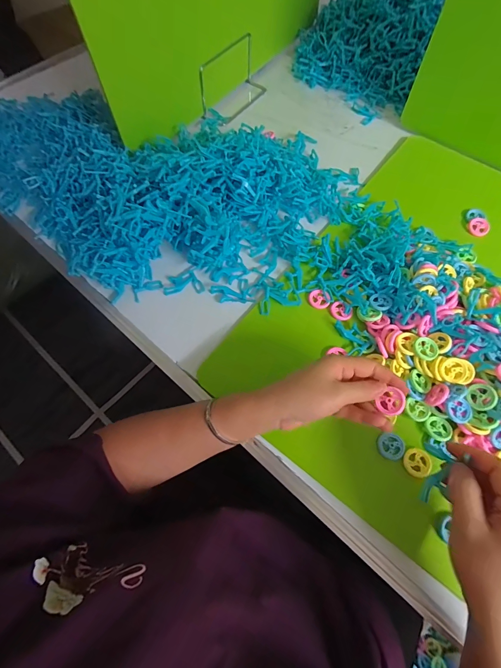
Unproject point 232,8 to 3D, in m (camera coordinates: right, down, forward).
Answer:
(-0.029, -0.541, 0.552)

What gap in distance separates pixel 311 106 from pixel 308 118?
3.4 cm

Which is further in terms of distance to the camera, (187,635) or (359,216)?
(359,216)

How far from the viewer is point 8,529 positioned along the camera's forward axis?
236 millimetres

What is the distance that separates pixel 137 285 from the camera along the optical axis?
1.508ft

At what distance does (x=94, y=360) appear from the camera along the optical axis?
0.99 metres

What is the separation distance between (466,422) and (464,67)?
60.8cm

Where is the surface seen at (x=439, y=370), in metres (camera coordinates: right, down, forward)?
(0.220, 0.043, 0.388)

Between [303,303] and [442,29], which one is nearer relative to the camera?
[303,303]

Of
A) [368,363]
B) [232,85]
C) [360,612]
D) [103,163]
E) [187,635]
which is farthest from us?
[232,85]

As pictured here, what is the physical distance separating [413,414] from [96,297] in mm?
421

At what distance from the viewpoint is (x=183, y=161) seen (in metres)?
0.45

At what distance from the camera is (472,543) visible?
0.26 metres

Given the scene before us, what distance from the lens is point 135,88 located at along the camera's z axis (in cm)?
48.1

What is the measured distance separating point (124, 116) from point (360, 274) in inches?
16.18

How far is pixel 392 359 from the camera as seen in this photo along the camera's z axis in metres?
0.41

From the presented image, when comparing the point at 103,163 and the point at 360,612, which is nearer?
the point at 360,612

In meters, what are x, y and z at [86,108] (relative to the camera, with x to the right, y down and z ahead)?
(-0.277, -0.380, 0.560)

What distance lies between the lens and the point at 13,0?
1154 mm

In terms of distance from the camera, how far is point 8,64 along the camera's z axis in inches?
48.92

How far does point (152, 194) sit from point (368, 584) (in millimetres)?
575

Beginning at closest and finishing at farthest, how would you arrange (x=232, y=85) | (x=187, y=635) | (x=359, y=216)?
1. (x=187, y=635)
2. (x=359, y=216)
3. (x=232, y=85)

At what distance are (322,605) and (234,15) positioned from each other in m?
0.87
